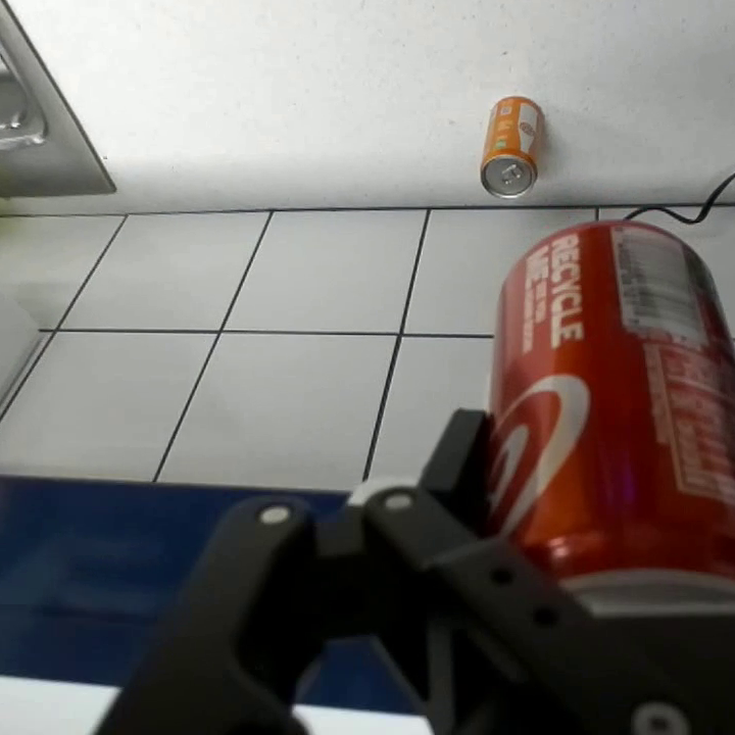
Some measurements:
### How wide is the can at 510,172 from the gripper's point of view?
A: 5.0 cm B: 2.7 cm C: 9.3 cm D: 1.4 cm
A

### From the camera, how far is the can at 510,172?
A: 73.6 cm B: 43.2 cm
A

